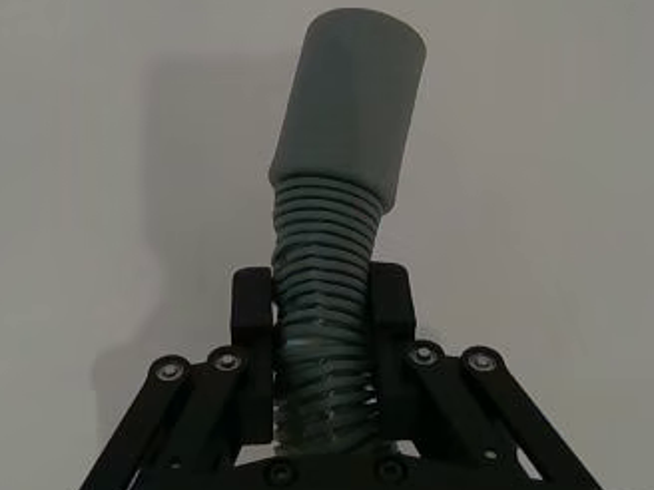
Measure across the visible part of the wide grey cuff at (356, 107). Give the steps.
Actual size ≈ 2.7 cm
Edges: (291, 91), (409, 120)
Size in the image = √((409 − 291)² + (120 − 91)²) = 122 px
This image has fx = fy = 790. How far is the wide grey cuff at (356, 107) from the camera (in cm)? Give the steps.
Depth = focal length × actual size ÷ size in the image = 790 × 2.7 ÷ 122 = 17.5 cm
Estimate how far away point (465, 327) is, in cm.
22.5
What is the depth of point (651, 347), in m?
0.226
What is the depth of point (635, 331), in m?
0.228
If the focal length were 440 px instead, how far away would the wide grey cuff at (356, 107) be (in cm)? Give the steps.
Depth = focal length × actual size ÷ size in the image = 440 × 2.7 ÷ 122 = 9.7 cm
